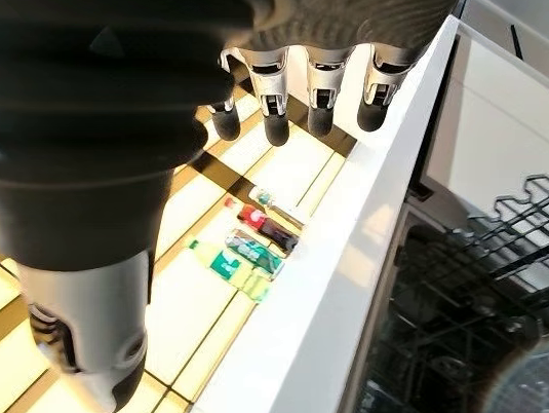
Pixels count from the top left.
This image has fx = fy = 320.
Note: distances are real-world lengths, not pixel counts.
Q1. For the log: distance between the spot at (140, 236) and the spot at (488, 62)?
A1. Approx. 100.3 cm.

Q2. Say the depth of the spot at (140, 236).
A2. Approx. 6.4 cm.

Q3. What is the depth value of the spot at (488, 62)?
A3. Approx. 81.7 cm.

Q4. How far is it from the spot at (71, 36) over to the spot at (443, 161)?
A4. Approx. 50.8 cm.

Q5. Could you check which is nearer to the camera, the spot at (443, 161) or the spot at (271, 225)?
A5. The spot at (443, 161).

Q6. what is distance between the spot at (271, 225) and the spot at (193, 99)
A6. Approx. 84.7 cm.

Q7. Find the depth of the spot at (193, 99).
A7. Approx. 6.2 cm.

